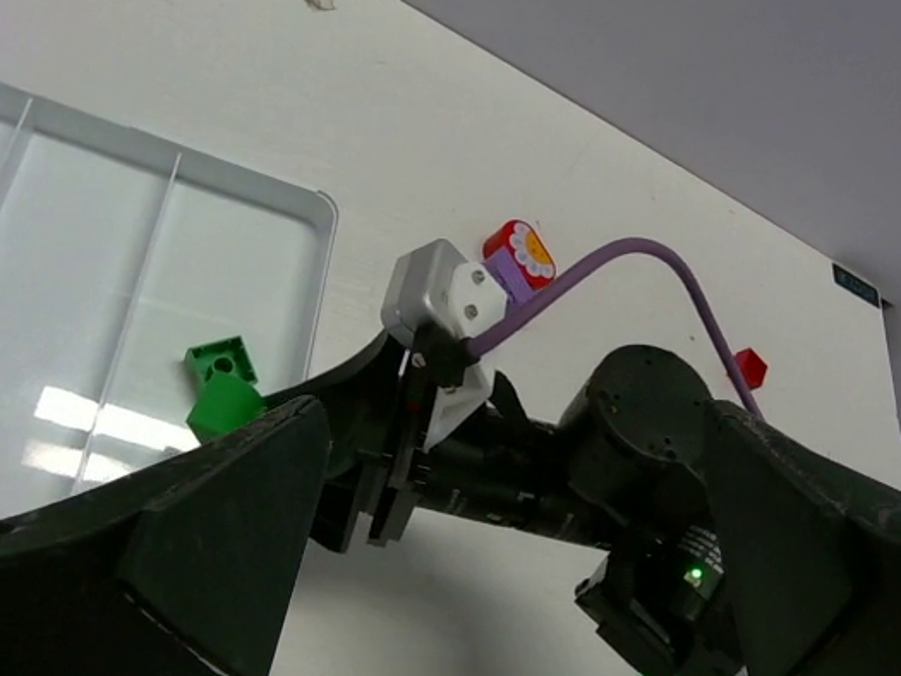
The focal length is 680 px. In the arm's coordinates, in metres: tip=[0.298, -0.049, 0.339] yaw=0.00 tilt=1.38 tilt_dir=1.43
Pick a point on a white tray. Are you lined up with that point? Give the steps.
White tray: at (105, 246)
Going straight down, the gripper lands at: (201, 562)
Error right in the image ≈ -0.094 m
Error up in the image ≈ 0.178 m
Image right, in the arm's axes = (cos(yaw), sin(yaw)) = (cos(0.00), sin(0.00)) = (1.000, 0.000)
Image up, in the arm's axes = (-sin(yaw), cos(yaw)) = (0.000, 1.000)
Move = error right × image right + error up × image up = -0.094 × (1.000, 0.000) + 0.178 × (0.000, 1.000) = (-0.094, 0.178) m
Target = tip + move = (0.298, -0.049) + (-0.094, 0.178) = (0.204, 0.129) m
Distance to move = √((-0.094)² + 0.178²) = 0.201 m
Lined up (within 0.02 m)? 0.201 ≥ 0.02, so no
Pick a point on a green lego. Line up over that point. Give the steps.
Green lego: at (217, 386)
Going straight down, the gripper lands at: (201, 562)
Error right in the image ≈ -0.027 m, ignoring height (the point only appears right of the landing spot because of the viewpoint)
Error up in the image ≈ 0.071 m
Image right, in the arm's axes = (cos(yaw), sin(yaw)) = (cos(0.00), sin(0.00)) = (1.000, 0.000)
Image up, in the arm's axes = (-sin(yaw), cos(yaw)) = (0.000, 1.000)
Move = error right × image right + error up × image up = -0.027 × (1.000, 0.000) + 0.071 × (0.000, 1.000) = (-0.027, 0.071) m
Target = tip + move = (0.298, -0.049) + (-0.027, 0.071) = (0.271, 0.022) m
Distance to move = √((-0.027)² + 0.071²) = 0.076 m
Lined up before moving (within 0.02 m)? 0.076 ≥ 0.02, so no
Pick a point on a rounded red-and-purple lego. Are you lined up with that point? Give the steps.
Rounded red-and-purple lego: at (520, 256)
Going straight down, the gripper lands at: (201, 562)
Error right in the image ≈ 0.188 m
Error up in the image ≈ 0.255 m
Image right, in the arm's axes = (cos(yaw), sin(yaw)) = (cos(0.00), sin(0.00)) = (1.000, 0.000)
Image up, in the arm's axes = (-sin(yaw), cos(yaw)) = (0.000, 1.000)
Move = error right × image right + error up × image up = 0.188 × (1.000, 0.000) + 0.255 × (0.000, 1.000) = (0.188, 0.255) m
Target = tip + move = (0.298, -0.049) + (0.188, 0.255) = (0.486, 0.206) m
Distance to move = √(0.188² + 0.255²) = 0.317 m
Lined up (within 0.02 m)? 0.317 ≥ 0.02, so no
